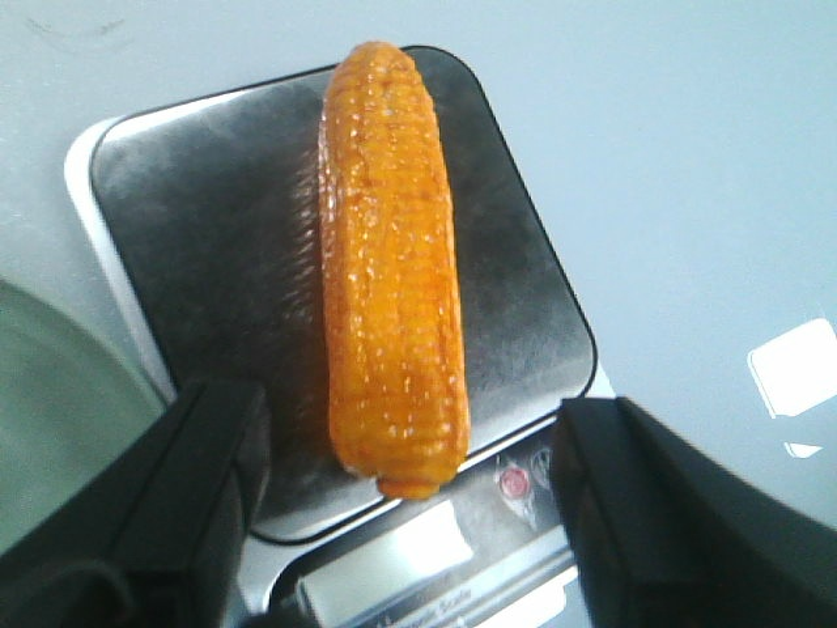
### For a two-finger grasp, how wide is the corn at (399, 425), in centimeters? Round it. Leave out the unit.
4

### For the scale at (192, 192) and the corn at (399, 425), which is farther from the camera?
scale

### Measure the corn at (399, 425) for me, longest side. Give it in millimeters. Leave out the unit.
131

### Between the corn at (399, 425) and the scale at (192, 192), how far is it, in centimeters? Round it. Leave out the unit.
10

